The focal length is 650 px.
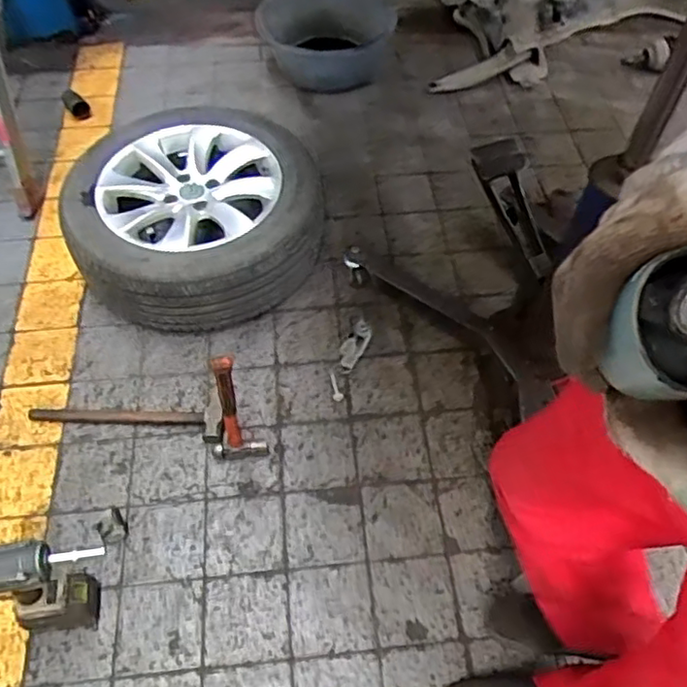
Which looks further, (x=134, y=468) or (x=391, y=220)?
(x=391, y=220)

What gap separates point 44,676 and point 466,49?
6.983 ft

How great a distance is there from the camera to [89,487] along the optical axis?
1.297 meters

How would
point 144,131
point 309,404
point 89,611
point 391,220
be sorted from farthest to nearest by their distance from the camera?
point 391,220
point 144,131
point 309,404
point 89,611

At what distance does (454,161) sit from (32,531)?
1.434 m

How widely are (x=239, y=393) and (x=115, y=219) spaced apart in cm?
47.4

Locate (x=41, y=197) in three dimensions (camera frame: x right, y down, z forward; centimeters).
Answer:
(-79.8, -38.5, 170.8)

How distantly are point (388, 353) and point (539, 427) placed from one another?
799 millimetres

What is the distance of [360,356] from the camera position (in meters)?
1.478

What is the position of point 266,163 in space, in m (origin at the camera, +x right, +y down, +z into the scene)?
(-0.185, -0.432, 1.553)

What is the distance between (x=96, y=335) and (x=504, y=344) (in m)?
0.932

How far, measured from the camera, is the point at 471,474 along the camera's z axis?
1328 mm

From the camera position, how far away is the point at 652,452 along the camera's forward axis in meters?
0.293

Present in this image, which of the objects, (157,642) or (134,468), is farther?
(134,468)

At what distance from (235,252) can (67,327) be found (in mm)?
461

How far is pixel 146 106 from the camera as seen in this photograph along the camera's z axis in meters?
1.969

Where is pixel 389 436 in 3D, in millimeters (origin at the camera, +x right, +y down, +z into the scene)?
(98, 197, 1377)

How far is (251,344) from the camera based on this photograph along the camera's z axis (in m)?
1.510

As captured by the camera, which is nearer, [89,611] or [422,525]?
[89,611]

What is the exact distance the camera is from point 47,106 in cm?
191.6

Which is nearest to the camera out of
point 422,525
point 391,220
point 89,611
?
point 89,611

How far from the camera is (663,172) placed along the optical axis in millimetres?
297

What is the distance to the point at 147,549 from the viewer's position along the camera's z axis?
4.029ft
